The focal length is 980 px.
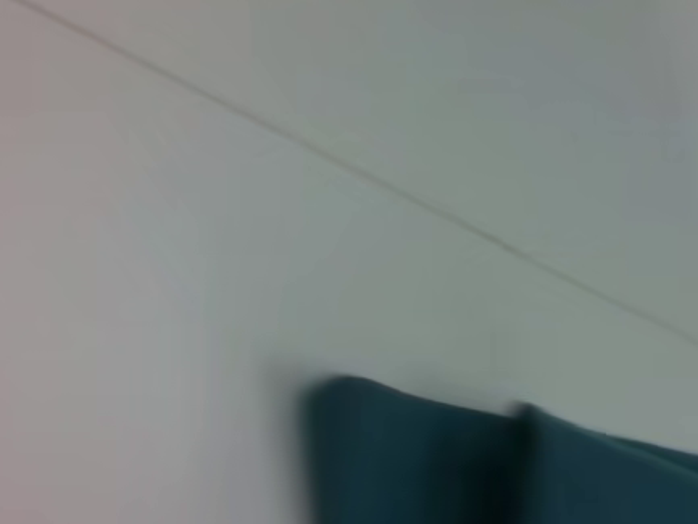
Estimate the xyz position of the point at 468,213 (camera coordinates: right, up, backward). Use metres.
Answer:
(0.045, 0.018, -0.369)

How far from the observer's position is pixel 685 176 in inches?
19.98

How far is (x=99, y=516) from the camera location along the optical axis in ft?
0.702

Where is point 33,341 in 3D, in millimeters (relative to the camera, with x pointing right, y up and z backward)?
(-73, -18, -231)

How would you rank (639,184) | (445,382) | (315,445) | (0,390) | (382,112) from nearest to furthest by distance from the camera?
1. (0,390)
2. (315,445)
3. (445,382)
4. (382,112)
5. (639,184)

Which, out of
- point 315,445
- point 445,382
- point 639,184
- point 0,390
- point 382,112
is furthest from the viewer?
point 639,184

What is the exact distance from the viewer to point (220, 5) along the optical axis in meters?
0.355

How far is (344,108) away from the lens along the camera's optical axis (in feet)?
1.188

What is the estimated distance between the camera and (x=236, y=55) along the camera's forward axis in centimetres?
34.3

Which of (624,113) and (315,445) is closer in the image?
(315,445)

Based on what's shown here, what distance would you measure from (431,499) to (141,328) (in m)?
0.091

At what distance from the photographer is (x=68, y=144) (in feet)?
0.899

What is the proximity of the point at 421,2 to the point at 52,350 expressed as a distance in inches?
10.88

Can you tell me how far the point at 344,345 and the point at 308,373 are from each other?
0.019 meters

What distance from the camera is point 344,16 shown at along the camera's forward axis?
0.401 meters

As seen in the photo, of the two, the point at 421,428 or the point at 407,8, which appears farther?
the point at 407,8

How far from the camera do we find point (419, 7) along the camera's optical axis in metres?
0.445

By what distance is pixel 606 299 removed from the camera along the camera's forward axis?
0.389 metres

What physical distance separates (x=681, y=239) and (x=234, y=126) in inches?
9.52

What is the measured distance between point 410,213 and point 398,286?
3.8cm

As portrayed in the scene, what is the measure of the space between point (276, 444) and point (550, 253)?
0.173 m

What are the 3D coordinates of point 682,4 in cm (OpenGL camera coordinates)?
(22.9, 17.7, -67.7)

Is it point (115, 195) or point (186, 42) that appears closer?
point (115, 195)
